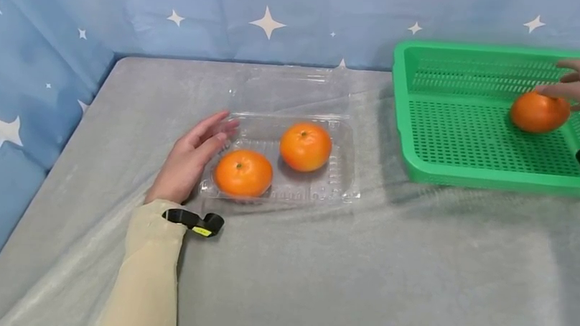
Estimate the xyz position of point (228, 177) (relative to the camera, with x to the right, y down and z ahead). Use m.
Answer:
(-0.080, 0.021, 0.444)

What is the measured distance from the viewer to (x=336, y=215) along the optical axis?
0.478 m

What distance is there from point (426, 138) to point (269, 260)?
322 millimetres

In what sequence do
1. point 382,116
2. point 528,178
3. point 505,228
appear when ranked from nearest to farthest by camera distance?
point 528,178, point 505,228, point 382,116

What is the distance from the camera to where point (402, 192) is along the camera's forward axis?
49.6 centimetres

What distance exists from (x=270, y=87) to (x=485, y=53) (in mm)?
397

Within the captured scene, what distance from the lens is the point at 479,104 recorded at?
0.577 metres

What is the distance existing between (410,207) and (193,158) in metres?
0.310

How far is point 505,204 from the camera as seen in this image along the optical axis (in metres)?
0.488

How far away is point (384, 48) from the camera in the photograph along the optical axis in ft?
1.962

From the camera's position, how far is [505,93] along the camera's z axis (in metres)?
0.574

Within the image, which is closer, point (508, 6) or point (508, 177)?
point (508, 177)

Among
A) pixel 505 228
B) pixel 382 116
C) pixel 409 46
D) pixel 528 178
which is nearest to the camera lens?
pixel 528 178

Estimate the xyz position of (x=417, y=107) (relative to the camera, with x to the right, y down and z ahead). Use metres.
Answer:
(0.222, -0.107, 0.578)

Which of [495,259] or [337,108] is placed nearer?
[495,259]

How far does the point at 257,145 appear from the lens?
1.786ft

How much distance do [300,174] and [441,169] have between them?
0.642 feet

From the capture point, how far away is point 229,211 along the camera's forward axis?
48.1 centimetres

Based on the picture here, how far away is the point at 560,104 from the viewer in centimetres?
49.1

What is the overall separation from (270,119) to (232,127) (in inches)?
2.53

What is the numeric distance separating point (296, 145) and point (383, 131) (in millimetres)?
174

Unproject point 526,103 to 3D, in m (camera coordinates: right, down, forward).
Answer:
(0.366, -0.102, 0.513)
